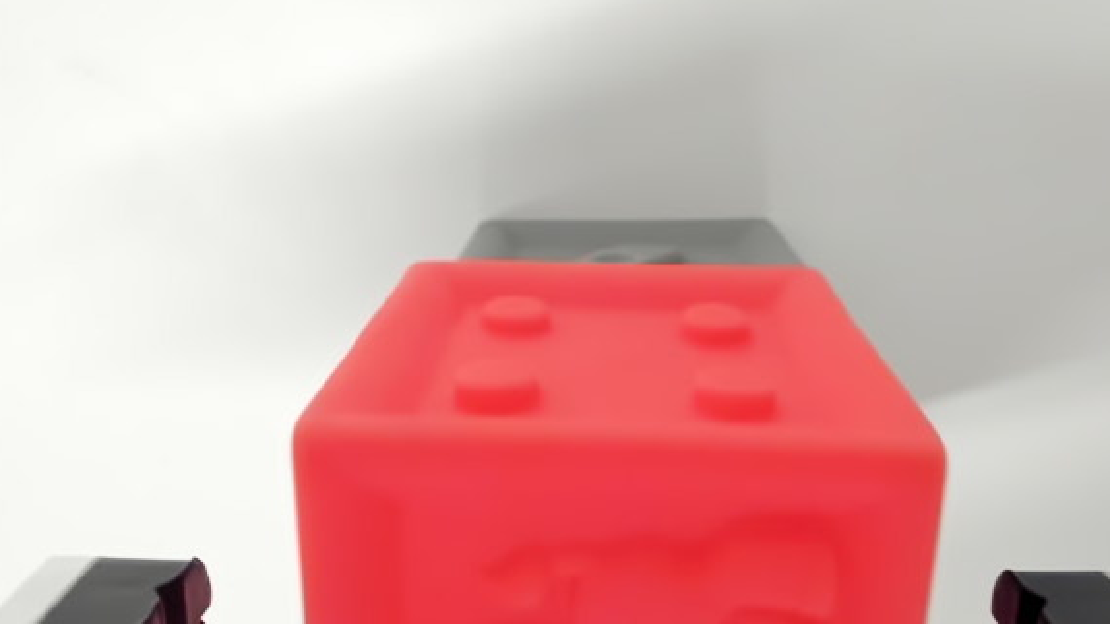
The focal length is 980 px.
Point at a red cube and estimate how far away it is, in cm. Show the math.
Position in the image: (620, 504)
Edges: (301, 528), (936, 528)
Span in pixels = 936 - 301 = 635 px
Physical span: about 5.4 cm
Depth = focal length * physical span / span in pixels = 980 * 5.4 / 635 = 8.3 cm
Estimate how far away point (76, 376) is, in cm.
19.4
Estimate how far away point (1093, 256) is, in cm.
18.6
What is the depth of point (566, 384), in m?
0.10
